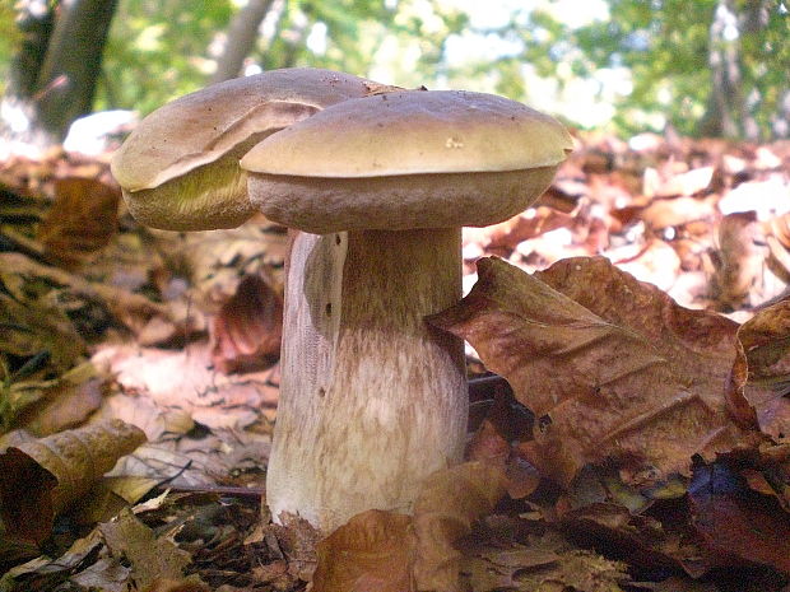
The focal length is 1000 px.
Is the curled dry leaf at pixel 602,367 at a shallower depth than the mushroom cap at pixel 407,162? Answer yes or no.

no

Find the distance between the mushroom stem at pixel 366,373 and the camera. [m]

The depth is 0.265 m.

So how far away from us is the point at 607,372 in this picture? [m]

Its depth is about 0.258 m.

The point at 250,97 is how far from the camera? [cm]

About 25.9 cm from the camera.

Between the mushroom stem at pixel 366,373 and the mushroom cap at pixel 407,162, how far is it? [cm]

Looks like 6.8 cm.

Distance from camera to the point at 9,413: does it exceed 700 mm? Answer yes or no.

no

